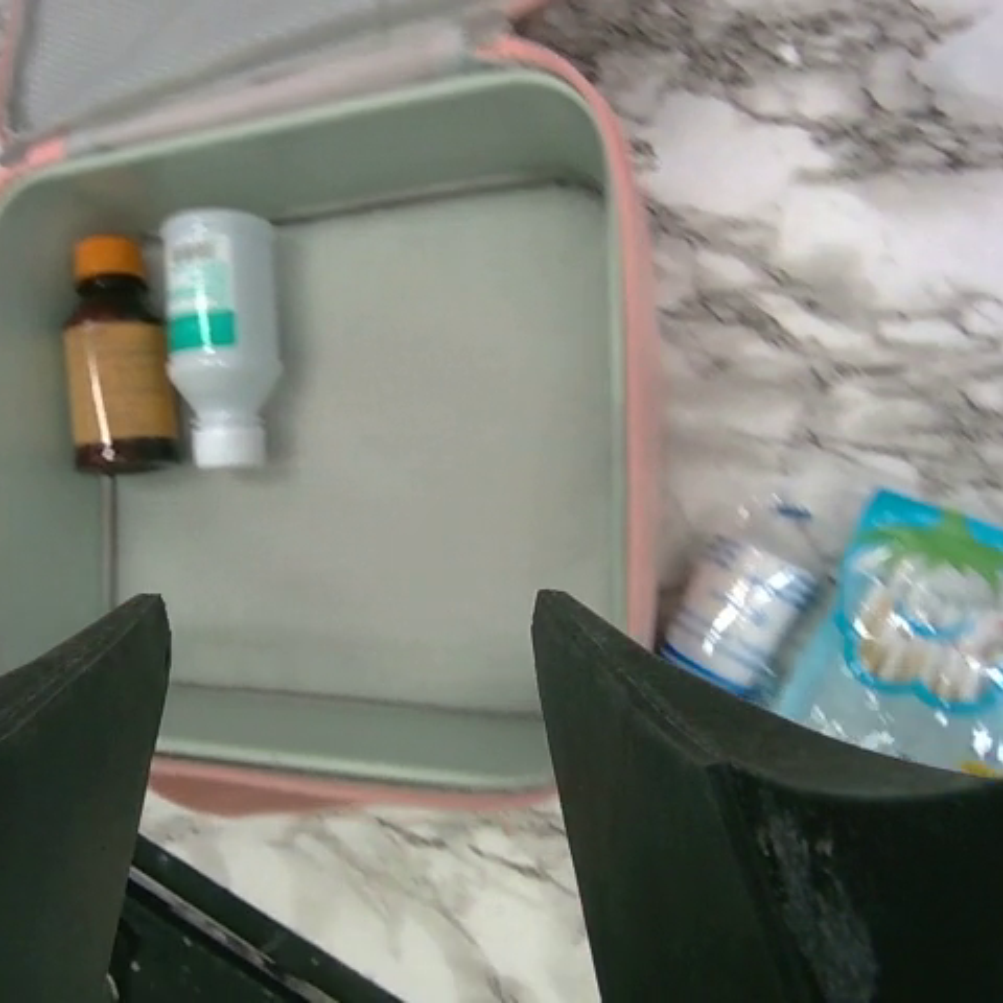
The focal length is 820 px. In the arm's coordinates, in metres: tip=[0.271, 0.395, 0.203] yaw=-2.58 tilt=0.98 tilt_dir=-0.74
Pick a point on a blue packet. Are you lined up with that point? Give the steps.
Blue packet: at (922, 663)
Where the gripper would land if lowered vertically: (542, 580)
Error right in the image ≈ 0.122 m
Error up in the image ≈ -0.025 m
Image right, in the arm's axes = (cos(yaw), sin(yaw)) = (cos(-2.58), sin(-2.58)) = (-0.846, -0.533)
Image up, in the arm's axes = (-sin(yaw), cos(yaw)) = (0.533, -0.846)
Move = error right * image right + error up * image up = 0.122 * (-0.846, -0.533) + (-0.025) * (0.533, -0.846) = (-0.117, -0.044) m
Goal = tip + move = (0.271, 0.395) + (-0.117, -0.044) = (0.154, 0.351) m
Distance to move = sqrt((-0.117)^2 + (-0.044)^2) = 0.125 m
Lined up (within 0.02 m)? 0.125 >= 0.02, so no
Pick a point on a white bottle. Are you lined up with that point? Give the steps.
White bottle: at (224, 366)
Where the gripper would land if lowered vertically: (542, 580)
Error right in the image ≈ -0.112 m
Error up in the image ≈ 0.083 m
Image right, in the arm's axes = (cos(yaw), sin(yaw)) = (cos(-2.58), sin(-2.58)) = (-0.846, -0.533)
Image up, in the arm's axes = (-sin(yaw), cos(yaw)) = (0.533, -0.846)
Move = error right * image right + error up * image up = -0.112 * (-0.846, -0.533) + 0.083 * (0.533, -0.846) = (0.139, -0.011) m
Goal = tip + move = (0.271, 0.395) + (0.139, -0.011) = (0.410, 0.384) m
Distance to move = sqrt(0.139^2 + (-0.011)^2) = 0.139 m
Lined up (within 0.02 m)? 0.139 >= 0.02, so no
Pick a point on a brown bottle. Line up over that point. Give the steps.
Brown bottle: at (122, 398)
Where the gripper would land if lowered vertically: (542, 580)
Error right in the image ≈ -0.162 m
Error up in the image ≈ 0.076 m
Image right, in the arm's axes = (cos(yaw), sin(yaw)) = (cos(-2.58), sin(-2.58)) = (-0.846, -0.533)
Image up, in the arm's axes = (-sin(yaw), cos(yaw)) = (0.533, -0.846)
Move = error right * image right + error up * image up = -0.162 * (-0.846, -0.533) + 0.076 * (0.533, -0.846) = (0.178, 0.022) m
Goal = tip + move = (0.271, 0.395) + (0.178, 0.022) = (0.449, 0.417) m
Distance to move = sqrt(0.178^2 + 0.022^2) = 0.179 m
Lined up before the move (within 0.02 m)? 0.179 >= 0.02, so no
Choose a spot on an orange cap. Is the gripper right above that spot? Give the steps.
Orange cap: at (99, 255)
Where the gripper would land if lowered vertically: (542, 580)
Error right in the image ≈ -0.176 m
Error up in the image ≈ 0.138 m
Image right, in the arm's axes = (cos(yaw), sin(yaw)) = (cos(-2.58), sin(-2.58)) = (-0.846, -0.533)
Image up, in the arm's axes = (-sin(yaw), cos(yaw)) = (0.533, -0.846)
Move = error right * image right + error up * image up = -0.176 * (-0.846, -0.533) + 0.138 * (0.533, -0.846) = (0.222, -0.023) m
Goal = tip + move = (0.271, 0.395) + (0.222, -0.023) = (0.493, 0.372) m
Distance to move = sqrt(0.222^2 + (-0.023)^2) = 0.223 m
Lined up (within 0.02 m)? 0.223 >= 0.02, so no
